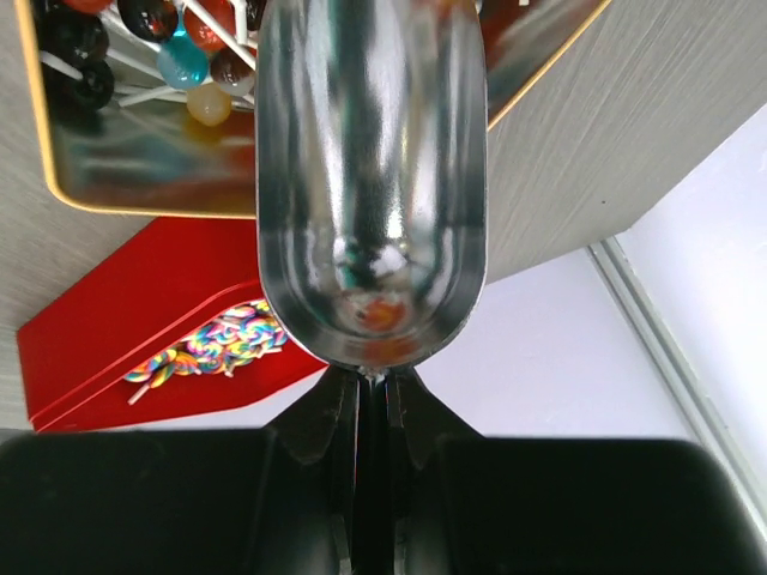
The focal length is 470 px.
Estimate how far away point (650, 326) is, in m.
0.61
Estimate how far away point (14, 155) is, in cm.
16.0
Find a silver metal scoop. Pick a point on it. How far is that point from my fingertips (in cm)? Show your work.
Where the fingertips would meet: at (376, 343), depth ≈ 14.9 cm
Silver metal scoop: at (372, 125), depth ≈ 11.0 cm
Ahead = object depth - fingertip depth = 11.0 - 14.9 = -3.9 cm
Right of the fingertips ≈ 0.0 cm
Down from the fingertips ≈ -5.6 cm
Total distance = √(ahead² + right² + down²) = √((-3.9)² + 0.0² + (-5.6)²) = 6.8 cm
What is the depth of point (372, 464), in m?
0.10
